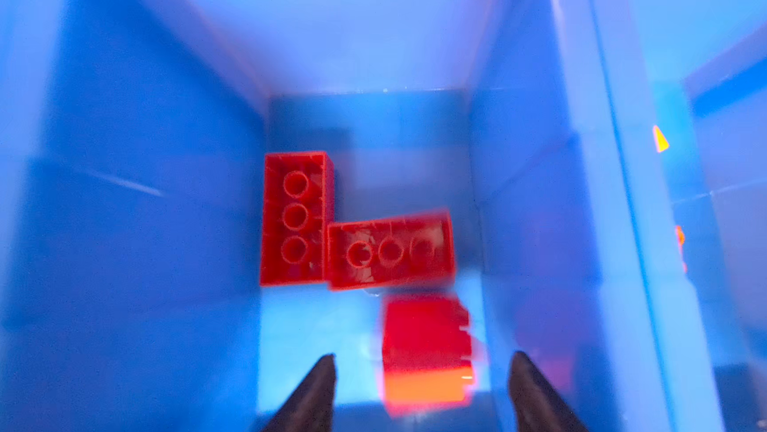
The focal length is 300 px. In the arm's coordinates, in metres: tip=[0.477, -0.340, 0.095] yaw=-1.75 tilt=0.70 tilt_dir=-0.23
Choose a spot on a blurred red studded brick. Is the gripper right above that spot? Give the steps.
Blurred red studded brick: at (426, 340)
Where the gripper would land: (416, 344)
Error right in the image ≈ 0.005 m
Error up in the image ≈ 0.001 m
Image right, in the arm's axes = (cos(yaw), sin(yaw)) = (cos(-1.75), sin(-1.75)) = (-0.178, -0.984)
Image up, in the arm's axes = (-sin(yaw), cos(yaw)) = (0.984, -0.178)
Move = error right * image right + error up * image up = 0.005 * (-0.178, -0.984) + 0.001 * (0.984, -0.178) = (0.000, -0.005) m
New position = tip + move = (0.477, -0.340) + (0.000, -0.005) = (0.477, -0.345) m
Length of the move = sqrt(0.000^2 + (-0.005)^2) = 0.005 m
Lined up (within 0.02 m)? 0.005 < 0.02, so yes
